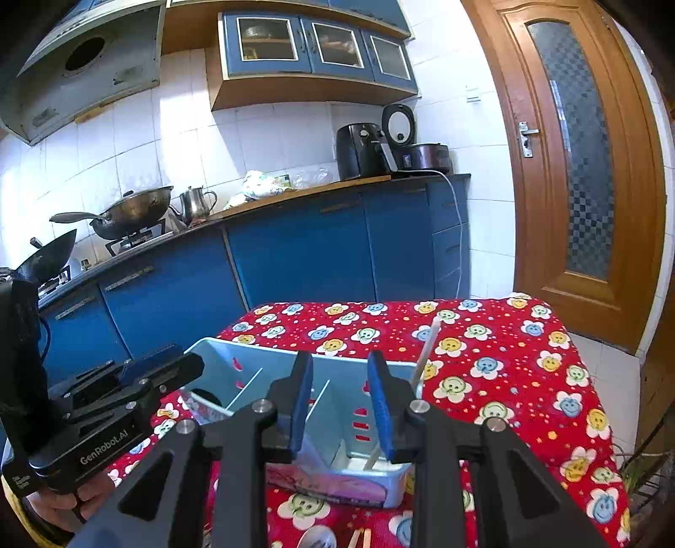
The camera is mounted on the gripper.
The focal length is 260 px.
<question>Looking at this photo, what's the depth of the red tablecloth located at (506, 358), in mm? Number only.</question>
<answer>256</answer>
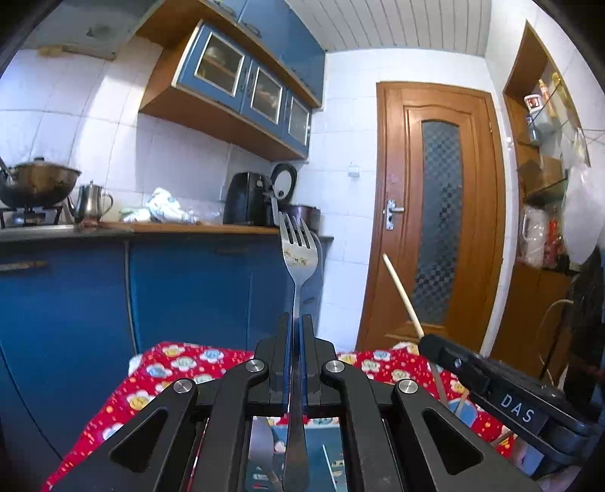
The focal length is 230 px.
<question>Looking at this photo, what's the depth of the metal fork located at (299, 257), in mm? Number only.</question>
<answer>132</answer>
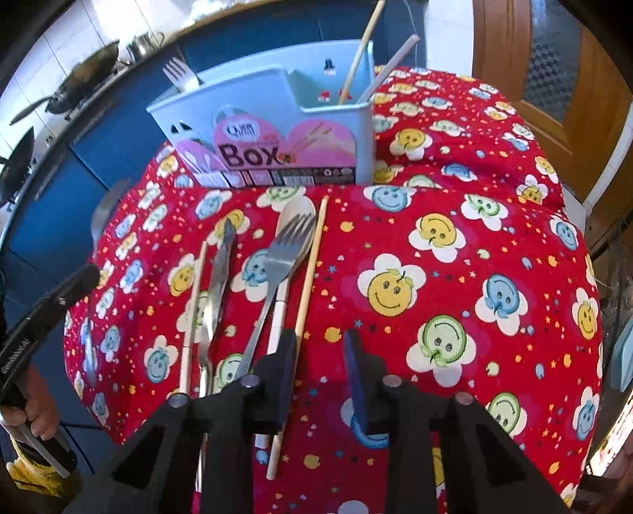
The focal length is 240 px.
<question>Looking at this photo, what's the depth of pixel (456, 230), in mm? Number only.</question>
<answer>143</answer>
